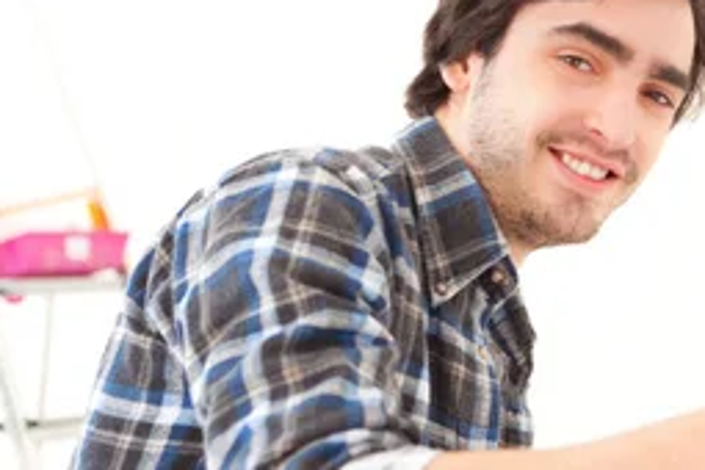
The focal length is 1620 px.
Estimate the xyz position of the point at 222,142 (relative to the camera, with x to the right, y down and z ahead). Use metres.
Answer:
(-0.22, -0.15, 2.75)

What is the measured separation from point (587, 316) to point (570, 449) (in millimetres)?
1850

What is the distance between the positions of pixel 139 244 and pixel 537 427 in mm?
731

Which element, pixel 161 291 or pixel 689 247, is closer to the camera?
pixel 161 291

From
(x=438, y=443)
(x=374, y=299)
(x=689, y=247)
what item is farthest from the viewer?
(x=689, y=247)

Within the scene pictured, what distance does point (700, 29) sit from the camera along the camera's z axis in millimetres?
1516

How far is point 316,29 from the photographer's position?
8.92ft

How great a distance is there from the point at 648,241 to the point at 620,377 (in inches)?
8.9

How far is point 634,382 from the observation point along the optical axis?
2620 millimetres

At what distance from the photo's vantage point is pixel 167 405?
1090 mm

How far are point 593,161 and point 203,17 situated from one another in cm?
153

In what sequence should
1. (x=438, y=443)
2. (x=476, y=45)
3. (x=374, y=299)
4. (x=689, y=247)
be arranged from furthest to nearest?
1. (x=689, y=247)
2. (x=476, y=45)
3. (x=438, y=443)
4. (x=374, y=299)

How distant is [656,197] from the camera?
8.53 ft

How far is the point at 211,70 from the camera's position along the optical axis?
2.74 m

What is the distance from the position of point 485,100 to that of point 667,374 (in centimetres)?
135

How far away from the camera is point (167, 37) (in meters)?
2.75

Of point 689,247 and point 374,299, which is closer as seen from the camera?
point 374,299

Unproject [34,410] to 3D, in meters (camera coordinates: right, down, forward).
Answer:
(-0.53, 0.29, 2.73)

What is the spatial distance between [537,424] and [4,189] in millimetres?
983

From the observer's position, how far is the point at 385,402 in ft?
2.81

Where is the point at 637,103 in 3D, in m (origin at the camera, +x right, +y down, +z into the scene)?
(0.24, -0.11, 1.35)

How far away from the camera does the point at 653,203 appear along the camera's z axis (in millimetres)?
2599
